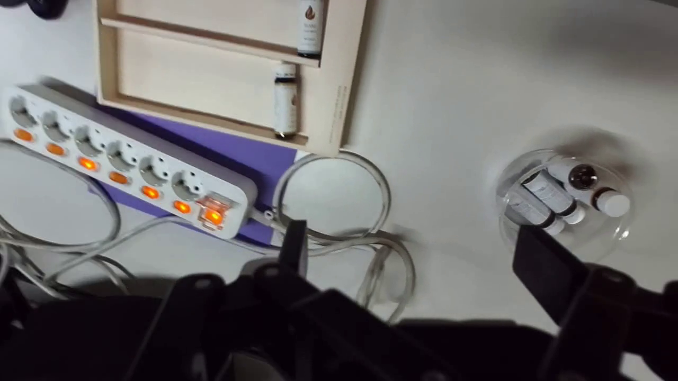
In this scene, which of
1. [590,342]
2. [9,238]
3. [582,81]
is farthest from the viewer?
[9,238]

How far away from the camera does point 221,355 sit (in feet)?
0.363

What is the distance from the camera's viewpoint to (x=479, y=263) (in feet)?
1.587

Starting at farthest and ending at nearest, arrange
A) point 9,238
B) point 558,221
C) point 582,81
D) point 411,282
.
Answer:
point 9,238, point 411,282, point 558,221, point 582,81

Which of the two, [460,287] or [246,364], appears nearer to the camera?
[460,287]

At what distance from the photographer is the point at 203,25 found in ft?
1.410

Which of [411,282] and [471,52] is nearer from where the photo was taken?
[471,52]

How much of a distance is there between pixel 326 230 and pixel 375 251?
67mm

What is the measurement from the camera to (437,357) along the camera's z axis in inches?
2.91

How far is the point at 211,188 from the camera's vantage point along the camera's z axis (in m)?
0.457

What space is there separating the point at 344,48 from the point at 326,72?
0.030m

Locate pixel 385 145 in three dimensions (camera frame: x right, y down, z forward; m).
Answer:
(0.051, -0.055, 0.449)

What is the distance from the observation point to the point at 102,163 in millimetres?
473

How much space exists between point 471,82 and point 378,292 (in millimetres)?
286

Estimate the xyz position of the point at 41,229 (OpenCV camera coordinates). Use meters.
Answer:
(-0.438, 0.055, 0.567)

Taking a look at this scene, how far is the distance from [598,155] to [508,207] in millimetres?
106

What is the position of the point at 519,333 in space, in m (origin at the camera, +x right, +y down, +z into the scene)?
(0.043, 0.034, 0.093)

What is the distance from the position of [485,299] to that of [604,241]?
0.496ft

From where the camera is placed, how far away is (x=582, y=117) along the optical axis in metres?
0.408

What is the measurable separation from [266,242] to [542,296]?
16.31 inches

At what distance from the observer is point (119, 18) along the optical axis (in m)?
0.439

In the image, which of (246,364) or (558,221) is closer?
(558,221)

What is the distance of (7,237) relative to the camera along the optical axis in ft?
1.883
